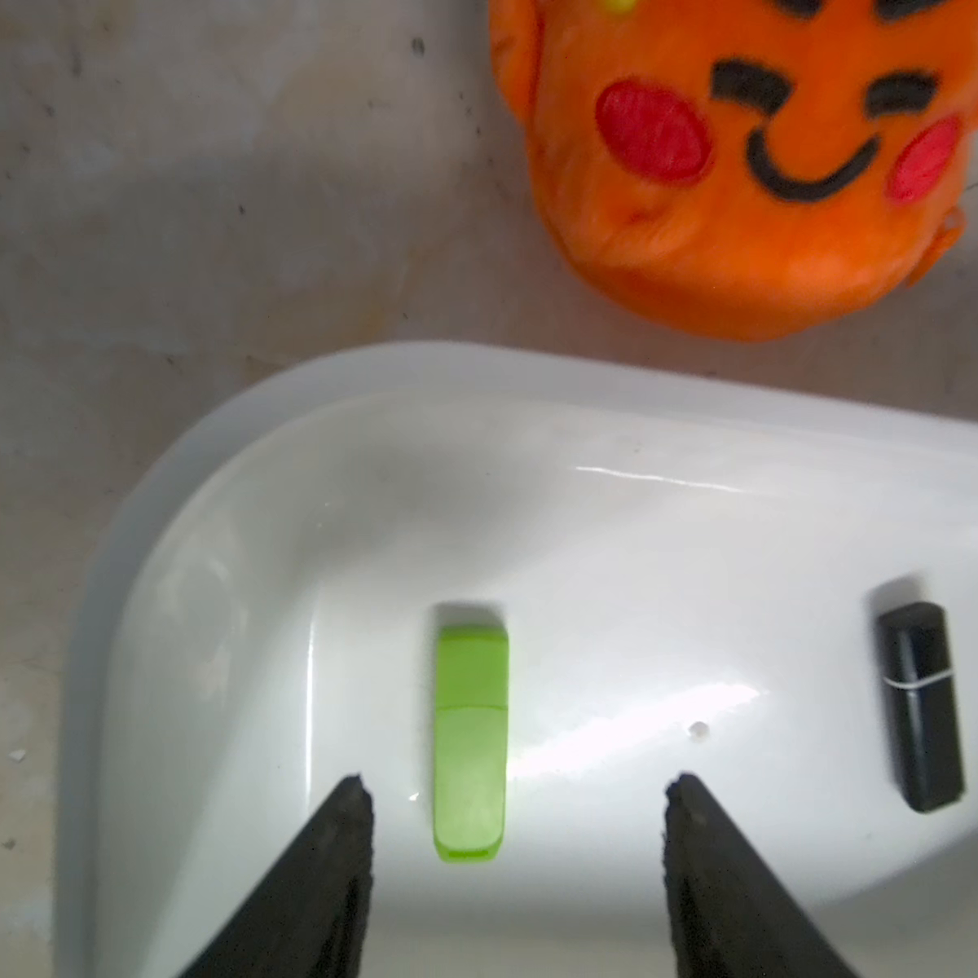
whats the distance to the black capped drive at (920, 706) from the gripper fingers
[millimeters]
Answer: 114
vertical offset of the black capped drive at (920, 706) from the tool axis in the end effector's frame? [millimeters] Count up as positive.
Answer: -26
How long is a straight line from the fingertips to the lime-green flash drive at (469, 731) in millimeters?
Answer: 42
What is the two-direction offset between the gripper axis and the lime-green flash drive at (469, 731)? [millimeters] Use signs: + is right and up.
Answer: -17, -22
